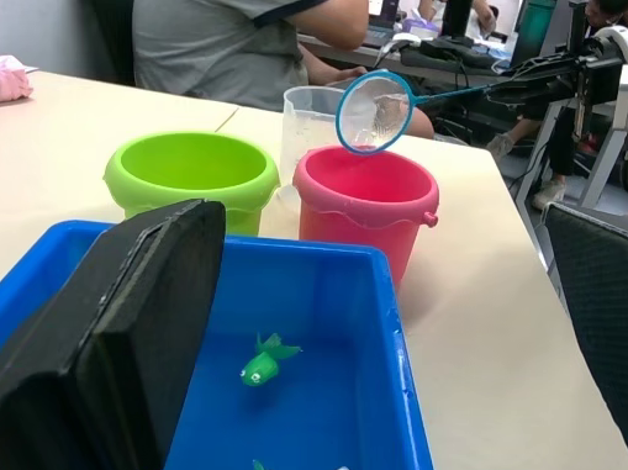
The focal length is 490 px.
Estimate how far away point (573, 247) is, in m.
0.089
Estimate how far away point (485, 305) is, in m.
0.401
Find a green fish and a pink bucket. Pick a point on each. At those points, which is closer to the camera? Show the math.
Green fish: pixel (262, 369), depth ≈ 26.3 cm
Pink bucket: pixel (388, 183), depth ≈ 41.4 cm
Compare the depths: 26.3 < 41.4
Answer: green fish
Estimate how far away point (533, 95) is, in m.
0.424
